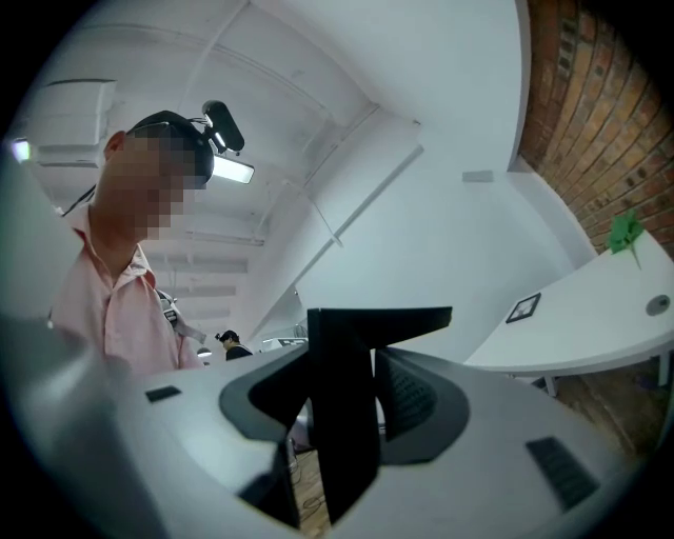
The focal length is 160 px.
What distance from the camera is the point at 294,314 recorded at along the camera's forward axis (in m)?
2.801

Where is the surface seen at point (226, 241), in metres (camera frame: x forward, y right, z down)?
(2.552, -2.103, -0.468)

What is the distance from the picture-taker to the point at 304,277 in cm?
216.1

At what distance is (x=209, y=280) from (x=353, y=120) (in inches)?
167.81

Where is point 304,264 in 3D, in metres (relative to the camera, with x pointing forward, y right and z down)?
(2.089, -0.481, -0.029)

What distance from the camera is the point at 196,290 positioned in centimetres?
310.5

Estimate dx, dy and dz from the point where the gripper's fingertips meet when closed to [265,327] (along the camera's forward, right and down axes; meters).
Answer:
(3.447, -1.834, 1.448)

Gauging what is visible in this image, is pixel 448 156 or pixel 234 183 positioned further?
pixel 234 183

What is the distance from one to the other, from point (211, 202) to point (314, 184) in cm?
162.1

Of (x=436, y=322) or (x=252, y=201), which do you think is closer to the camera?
(x=436, y=322)

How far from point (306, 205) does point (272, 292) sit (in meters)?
1.633

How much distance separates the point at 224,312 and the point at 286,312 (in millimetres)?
2961

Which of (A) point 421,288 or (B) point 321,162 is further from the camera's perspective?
(B) point 321,162

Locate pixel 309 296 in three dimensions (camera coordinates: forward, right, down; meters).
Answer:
(2.086, -0.426, 0.395)

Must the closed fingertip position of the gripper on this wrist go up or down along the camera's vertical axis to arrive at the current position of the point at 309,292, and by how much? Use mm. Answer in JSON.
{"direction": "down", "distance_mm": 284}

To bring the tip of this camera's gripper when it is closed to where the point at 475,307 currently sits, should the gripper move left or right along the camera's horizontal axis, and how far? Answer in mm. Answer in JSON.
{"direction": "right", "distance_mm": 938}

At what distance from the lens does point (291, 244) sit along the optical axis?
233.3 centimetres

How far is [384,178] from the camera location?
4.437 ft

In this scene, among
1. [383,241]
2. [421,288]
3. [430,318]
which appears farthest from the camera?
[383,241]

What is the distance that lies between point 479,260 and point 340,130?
2146 millimetres

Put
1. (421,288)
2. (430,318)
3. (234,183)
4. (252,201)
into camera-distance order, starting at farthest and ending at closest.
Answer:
(252,201)
(234,183)
(421,288)
(430,318)

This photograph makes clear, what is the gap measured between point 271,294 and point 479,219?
3.024 meters

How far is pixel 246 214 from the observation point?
247.3 cm

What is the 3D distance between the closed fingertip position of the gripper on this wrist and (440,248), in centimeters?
125.1

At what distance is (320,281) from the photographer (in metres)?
1.942

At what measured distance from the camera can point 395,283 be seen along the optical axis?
131.3 centimetres

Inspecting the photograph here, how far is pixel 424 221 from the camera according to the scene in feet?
3.831
